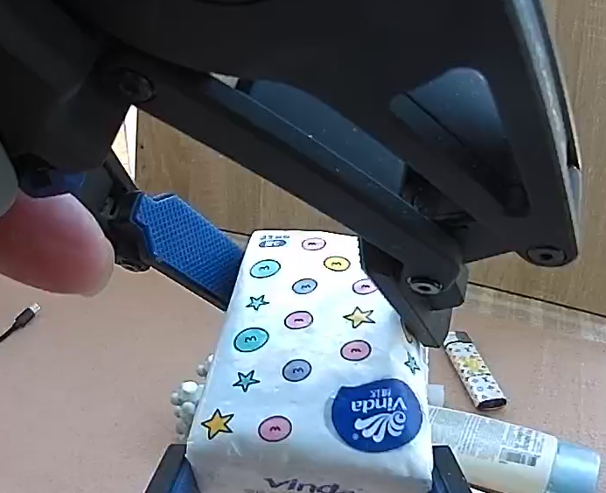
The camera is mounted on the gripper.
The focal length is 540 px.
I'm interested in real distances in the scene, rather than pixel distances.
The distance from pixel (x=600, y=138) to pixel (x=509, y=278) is 5.9 in.
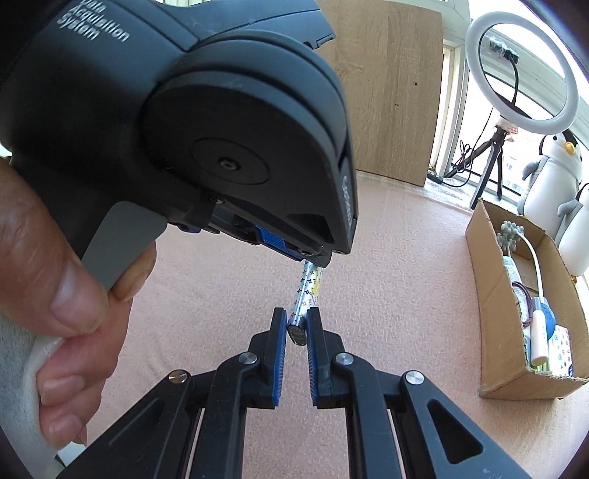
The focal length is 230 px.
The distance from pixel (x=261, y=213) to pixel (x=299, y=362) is 4.7 in.
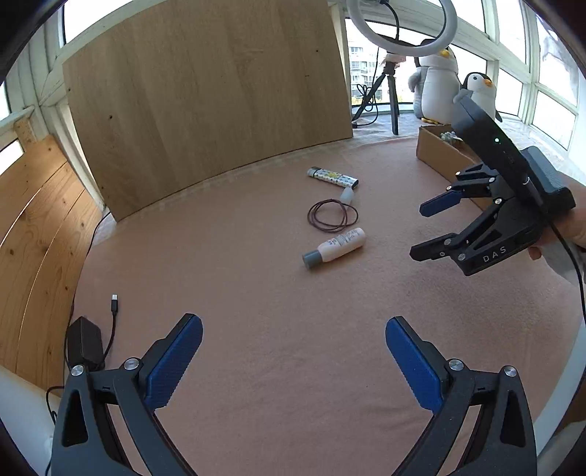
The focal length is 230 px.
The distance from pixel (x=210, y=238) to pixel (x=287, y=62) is 13.1 in.
